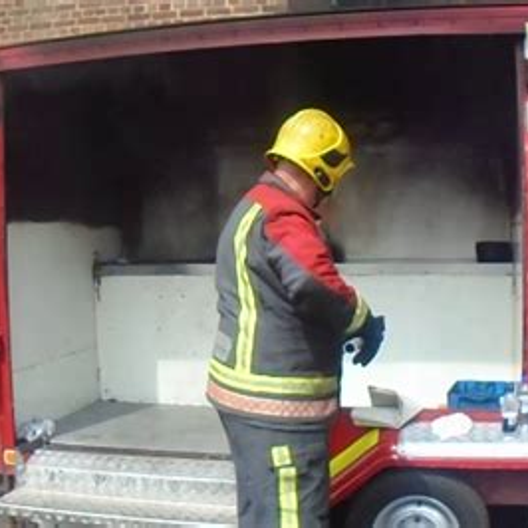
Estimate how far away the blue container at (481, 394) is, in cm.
500.8
